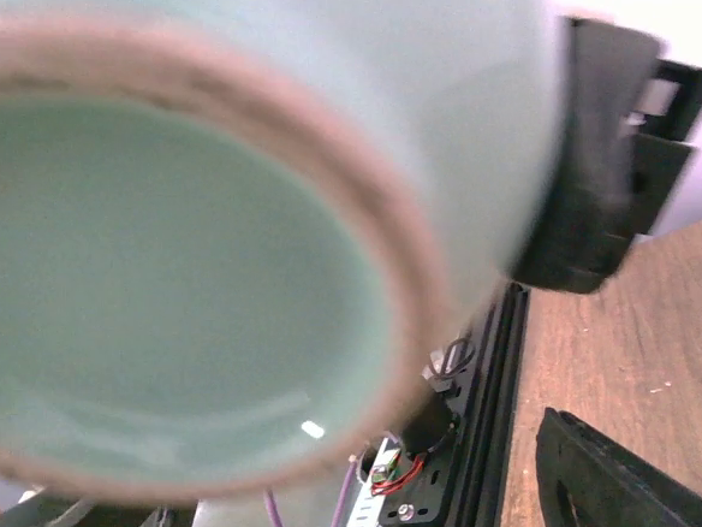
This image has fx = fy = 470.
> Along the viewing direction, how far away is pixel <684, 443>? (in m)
Estimated at 0.313 metres.
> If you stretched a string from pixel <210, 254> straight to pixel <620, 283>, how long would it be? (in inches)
Roughly 21.7 inches in a straight line.
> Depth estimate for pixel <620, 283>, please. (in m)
The camera is 0.498 metres from pixel <620, 283>.
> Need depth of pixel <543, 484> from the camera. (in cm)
Estimated at 8.9 centimetres.
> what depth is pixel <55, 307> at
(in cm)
It's roughly 4.3 centimetres from the lens.
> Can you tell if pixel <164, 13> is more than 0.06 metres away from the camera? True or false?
False.
